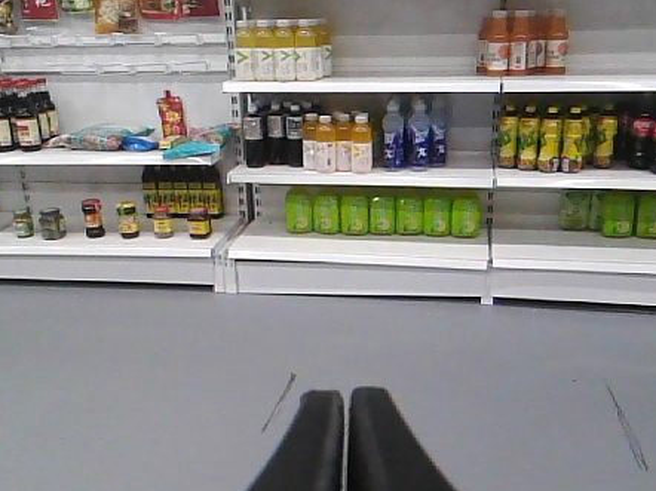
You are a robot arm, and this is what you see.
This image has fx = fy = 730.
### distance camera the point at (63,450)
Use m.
1.70 m

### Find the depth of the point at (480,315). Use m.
2.30 m

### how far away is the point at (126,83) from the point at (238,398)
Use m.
1.42 m

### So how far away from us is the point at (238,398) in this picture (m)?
1.89 m

